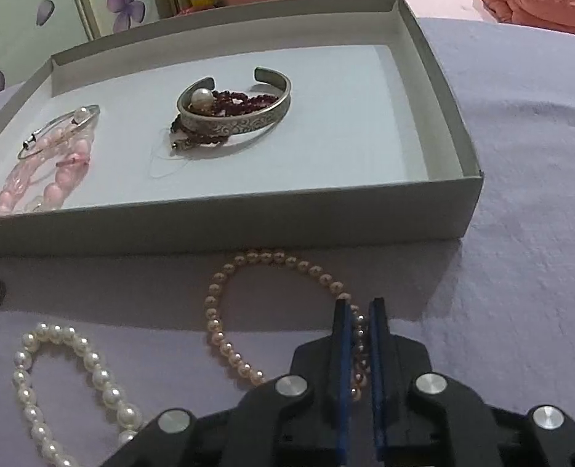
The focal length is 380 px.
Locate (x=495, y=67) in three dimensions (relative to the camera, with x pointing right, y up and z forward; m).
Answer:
(0.142, 0.118, 0.217)

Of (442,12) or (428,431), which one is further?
(442,12)

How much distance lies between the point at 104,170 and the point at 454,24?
11.60 inches

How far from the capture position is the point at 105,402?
11.8 centimetres

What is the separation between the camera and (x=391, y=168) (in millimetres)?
168

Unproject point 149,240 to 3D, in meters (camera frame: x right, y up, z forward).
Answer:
(-0.057, -0.003, 0.149)

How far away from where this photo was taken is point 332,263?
0.144 meters

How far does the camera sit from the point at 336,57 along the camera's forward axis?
0.793ft

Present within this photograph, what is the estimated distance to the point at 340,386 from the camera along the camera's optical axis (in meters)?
0.076

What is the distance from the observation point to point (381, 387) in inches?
3.00

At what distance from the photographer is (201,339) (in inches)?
5.27

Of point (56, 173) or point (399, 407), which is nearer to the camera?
point (399, 407)

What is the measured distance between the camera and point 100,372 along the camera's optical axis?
4.89 inches

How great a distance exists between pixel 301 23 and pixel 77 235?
0.220 m

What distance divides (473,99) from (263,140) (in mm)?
126

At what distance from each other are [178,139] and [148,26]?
0.148 meters

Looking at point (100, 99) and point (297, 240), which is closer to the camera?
point (297, 240)
